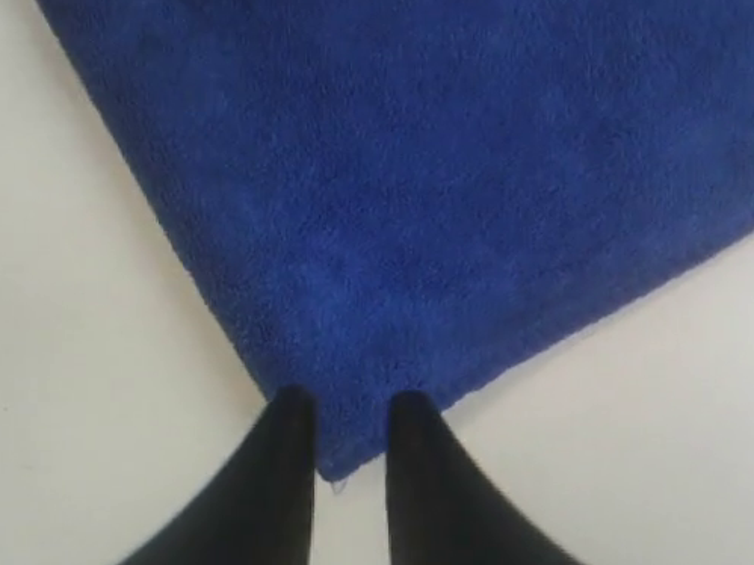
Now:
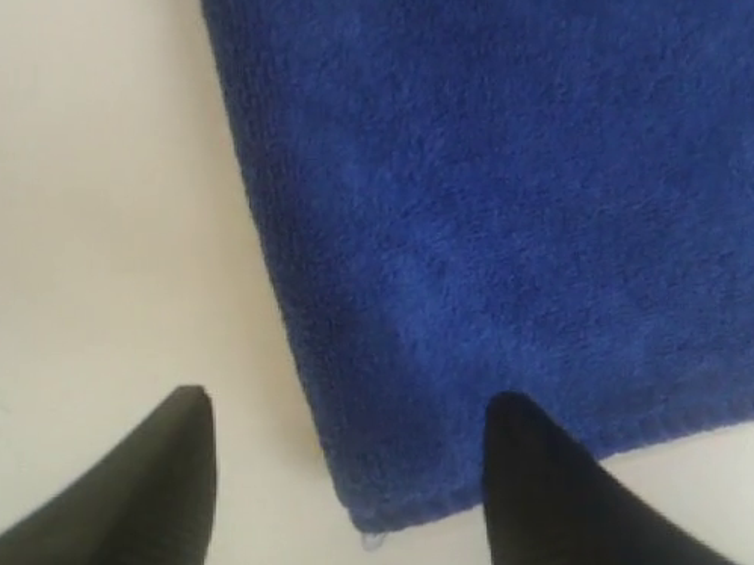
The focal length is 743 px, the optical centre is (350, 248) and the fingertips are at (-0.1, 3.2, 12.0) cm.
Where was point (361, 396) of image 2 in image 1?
[299, 376]
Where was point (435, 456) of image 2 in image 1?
[365, 405]
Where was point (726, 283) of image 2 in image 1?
[559, 213]
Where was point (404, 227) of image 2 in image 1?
[301, 240]
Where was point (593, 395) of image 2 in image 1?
[482, 328]
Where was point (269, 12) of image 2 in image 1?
[153, 110]
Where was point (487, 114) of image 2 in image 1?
[341, 138]
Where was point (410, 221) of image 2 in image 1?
[305, 235]
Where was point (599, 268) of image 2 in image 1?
[460, 230]
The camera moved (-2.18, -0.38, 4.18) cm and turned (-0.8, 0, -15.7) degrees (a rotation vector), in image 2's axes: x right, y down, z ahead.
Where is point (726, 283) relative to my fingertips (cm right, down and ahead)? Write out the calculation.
Same point in image 1: (559, 213)
Lens distortion: small
Without the rotation = (559, 213) rotated by (0.8, 0, 15.7) degrees = (562, 261)
Parallax in x = 562 - 726 = -164 px
Pixels from centre = 562 - 350 = 212 px
Depth = (focal length × move right - pixels from centre × move ahead) / parallax = (743 × (-2.18) - 212 × 4.18) / (-164) = (-1619.74 - 886.16) / (-164) = -2505.9 / (-164) = 15.3 cm
Right of the camera = (x - centre x) × depth / focal length = (726 - 350) × 15.3 / 743 = 7.7 cm
Down from the camera = (y - centre y) × depth / focal length = (283 - 248) × 15.3 / 743 = 0.7 cm
From the fingertips = (right, down, depth) - fingertips = (7.7, 0.7, 15.3) - (-0.1, 3.2, 12.0) = (7.8, -2.5, 3.3) cm
Between the fingers? no
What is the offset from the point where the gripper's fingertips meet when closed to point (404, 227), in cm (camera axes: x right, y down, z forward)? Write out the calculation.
Same point in image 1: (301, 240)
Lens distortion: small
Without the rotation = (301, 240) rotated by (0.8, 0, 15.7) degrees = (306, 217)
Parallax in x = 306 - 404 = -98 px
Pixels from centre = 306 - 350 = -44 px
Depth = (focal length × move right - pixels from centre × move ahead) / parallax = (743 × (-2.18) - (-44) × 4.18) / (-98) = (-1619.74 - (-183.92)) / (-98) = -1435.82 / (-98) = 14.7 cm
Right of the camera = (x - centre x) × depth / focal length = (404 - 350) × 14.7 / 743 = 1.1 cm
Down from the camera = (y - centre y) × depth / focal length = (227 - 248) × 14.7 / 743 = -0.4 cm
From the fingertips = (right, down, depth) - fingertips = (1.1, -0.4, 14.7) - (-0.1, 3.2, 12.0) = (1.2, -3.6, 2.7) cm
Between the fingers? no
